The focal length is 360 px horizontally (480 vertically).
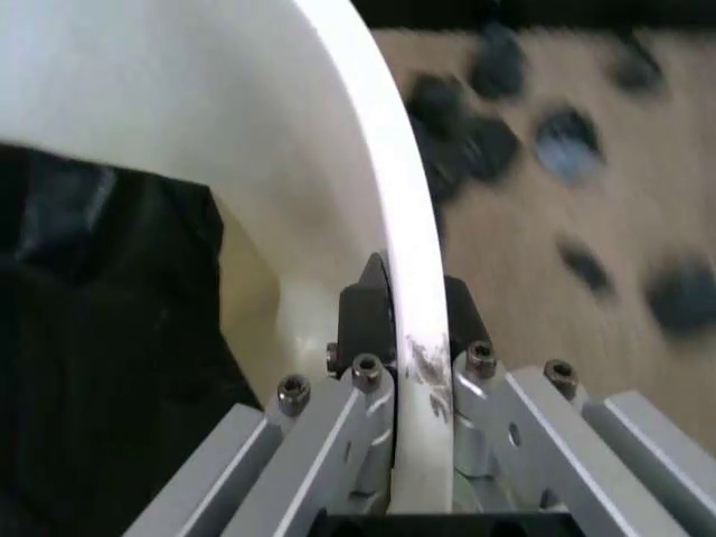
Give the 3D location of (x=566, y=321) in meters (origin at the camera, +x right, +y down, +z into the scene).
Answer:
(0.199, 0.035, 0.337)

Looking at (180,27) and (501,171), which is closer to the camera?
(180,27)

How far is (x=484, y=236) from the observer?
36.2 centimetres

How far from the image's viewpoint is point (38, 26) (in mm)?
164

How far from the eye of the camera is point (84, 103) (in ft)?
0.616

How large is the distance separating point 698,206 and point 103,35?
0.490 meters

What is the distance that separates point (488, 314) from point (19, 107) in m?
0.352

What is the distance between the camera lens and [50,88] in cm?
17.9

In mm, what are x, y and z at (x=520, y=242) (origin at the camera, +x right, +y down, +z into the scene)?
(164, -22, 357)

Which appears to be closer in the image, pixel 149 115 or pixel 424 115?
pixel 149 115

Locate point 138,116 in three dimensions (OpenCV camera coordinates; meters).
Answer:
(-0.120, -0.064, 0.198)

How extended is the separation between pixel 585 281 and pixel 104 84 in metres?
0.392

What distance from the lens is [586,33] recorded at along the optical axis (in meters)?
0.392

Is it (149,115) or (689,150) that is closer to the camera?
(149,115)

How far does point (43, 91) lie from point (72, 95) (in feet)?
0.038

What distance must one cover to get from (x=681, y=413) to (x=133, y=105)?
45.0 centimetres

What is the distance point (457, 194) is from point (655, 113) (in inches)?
8.57

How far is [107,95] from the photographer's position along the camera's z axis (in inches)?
7.37

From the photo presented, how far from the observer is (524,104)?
15.25 inches

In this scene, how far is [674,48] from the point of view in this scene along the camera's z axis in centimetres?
38.5

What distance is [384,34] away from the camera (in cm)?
42.5
